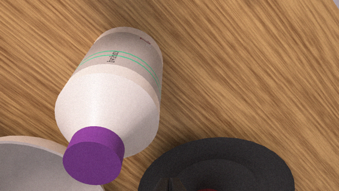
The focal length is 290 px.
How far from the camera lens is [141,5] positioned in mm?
241

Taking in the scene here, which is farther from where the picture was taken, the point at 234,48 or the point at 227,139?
the point at 227,139

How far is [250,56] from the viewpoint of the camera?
0.263 meters

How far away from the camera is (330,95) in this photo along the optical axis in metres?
0.282

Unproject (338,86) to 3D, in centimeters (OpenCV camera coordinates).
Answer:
(16.0, -0.9, 27.7)

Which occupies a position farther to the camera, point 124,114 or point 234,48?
point 234,48

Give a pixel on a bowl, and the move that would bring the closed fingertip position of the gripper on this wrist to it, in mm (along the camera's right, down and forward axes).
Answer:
(36, 166), offset (-148, 34, 179)

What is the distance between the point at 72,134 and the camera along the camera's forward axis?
164 millimetres

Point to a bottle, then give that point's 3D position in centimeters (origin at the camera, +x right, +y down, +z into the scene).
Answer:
(110,105), at (-3.3, 0.5, 16.3)

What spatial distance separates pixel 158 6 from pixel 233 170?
0.643 ft

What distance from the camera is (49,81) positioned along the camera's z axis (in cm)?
27.7

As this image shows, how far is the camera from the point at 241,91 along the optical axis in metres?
0.281

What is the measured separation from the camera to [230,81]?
0.275 meters

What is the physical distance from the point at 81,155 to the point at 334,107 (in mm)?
251

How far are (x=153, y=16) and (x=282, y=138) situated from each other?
0.184 meters

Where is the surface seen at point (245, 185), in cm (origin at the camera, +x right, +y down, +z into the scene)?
(8.8, 10.5, 33.8)

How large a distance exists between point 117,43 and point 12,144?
176mm

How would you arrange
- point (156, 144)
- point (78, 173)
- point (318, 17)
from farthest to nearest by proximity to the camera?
point (156, 144) → point (318, 17) → point (78, 173)

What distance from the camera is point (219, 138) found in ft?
0.954
